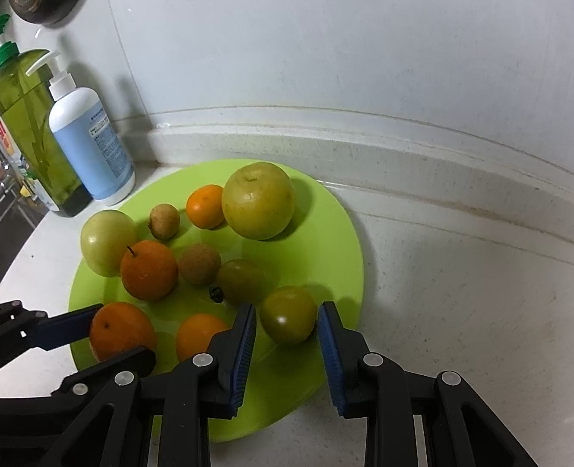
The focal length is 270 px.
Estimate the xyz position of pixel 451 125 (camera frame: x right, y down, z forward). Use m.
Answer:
(0.122, -0.081, 0.160)

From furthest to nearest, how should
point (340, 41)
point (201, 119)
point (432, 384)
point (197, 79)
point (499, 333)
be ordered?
1. point (201, 119)
2. point (197, 79)
3. point (340, 41)
4. point (499, 333)
5. point (432, 384)

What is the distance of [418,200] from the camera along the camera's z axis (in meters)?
0.202

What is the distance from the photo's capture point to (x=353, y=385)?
0.231ft

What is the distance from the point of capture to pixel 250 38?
0.161m

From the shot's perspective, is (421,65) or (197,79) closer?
(421,65)

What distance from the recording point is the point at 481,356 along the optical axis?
0.118m

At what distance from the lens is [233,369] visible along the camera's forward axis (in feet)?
0.248

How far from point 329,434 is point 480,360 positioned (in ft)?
0.326

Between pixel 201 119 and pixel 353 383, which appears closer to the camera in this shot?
pixel 353 383

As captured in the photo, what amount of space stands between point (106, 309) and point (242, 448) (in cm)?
10.6

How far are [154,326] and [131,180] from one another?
0.181m

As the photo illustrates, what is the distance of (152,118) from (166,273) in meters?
0.202

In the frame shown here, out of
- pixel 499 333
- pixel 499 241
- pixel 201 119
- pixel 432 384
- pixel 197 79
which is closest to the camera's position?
pixel 432 384

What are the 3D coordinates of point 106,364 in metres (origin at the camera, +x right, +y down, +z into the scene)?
(-0.082, 0.059, 0.089)

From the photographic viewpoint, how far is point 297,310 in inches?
4.56

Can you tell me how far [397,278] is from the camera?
162 millimetres

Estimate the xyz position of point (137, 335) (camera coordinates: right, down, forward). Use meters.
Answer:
(-0.079, 0.053, 0.116)

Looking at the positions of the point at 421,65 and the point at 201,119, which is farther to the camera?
the point at 201,119

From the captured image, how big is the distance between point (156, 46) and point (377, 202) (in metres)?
0.246

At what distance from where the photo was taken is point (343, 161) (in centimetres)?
20.6

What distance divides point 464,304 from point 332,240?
99 mm

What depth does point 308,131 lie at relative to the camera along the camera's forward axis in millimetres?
203
